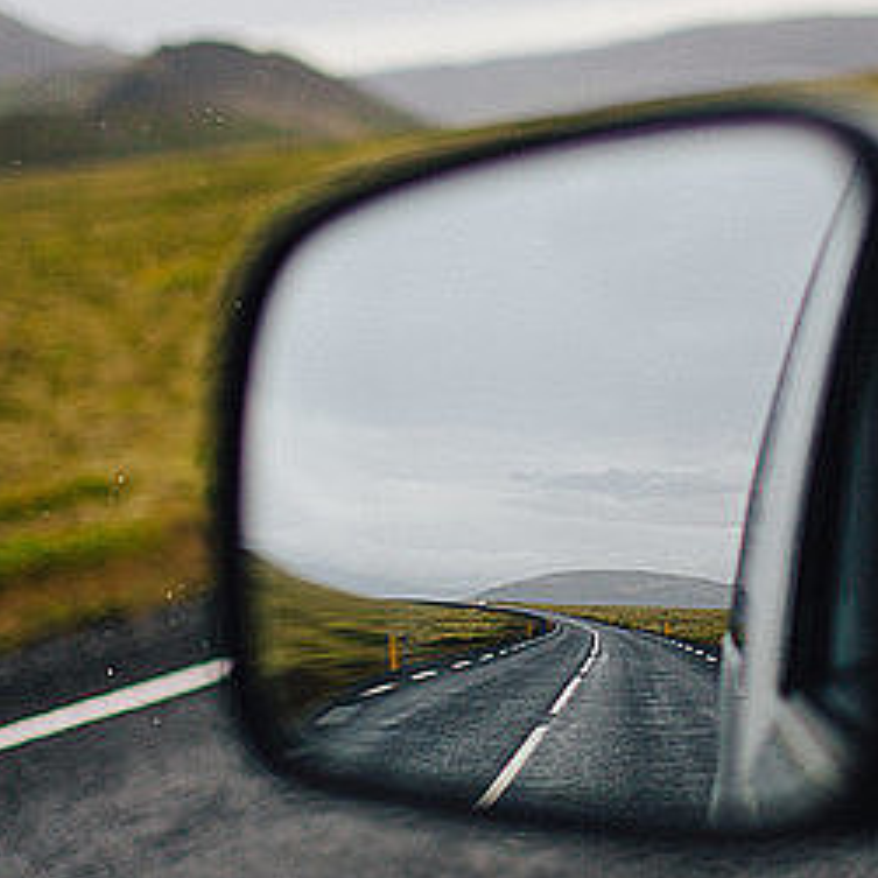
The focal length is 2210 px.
Camera distance of the mirror glass?
1. 25.0 centimeters
2. 246.9 centimeters
3. 53.7 centimeters
4. 115.1 centimeters
3
Find the distance between point 362,302 and the camera.
1. 43.9 centimeters
2. 63.8 centimeters
3. 92.8 centimeters
2
How far from the camera would you say point 813,309 is?
1. 30.8 centimeters
2. 87.8 centimeters
3. 52.0 centimeters
4. 18.2 centimeters
3
Depth reading at point 592,257?
1. 124.8 centimeters
2. 58.0 centimeters
3. 85.1 centimeters
4. 39.5 centimeters
2
How far away does point 362,603 sit from the point where this was shot?
1. 57.3 centimeters
2. 36.9 centimeters
1
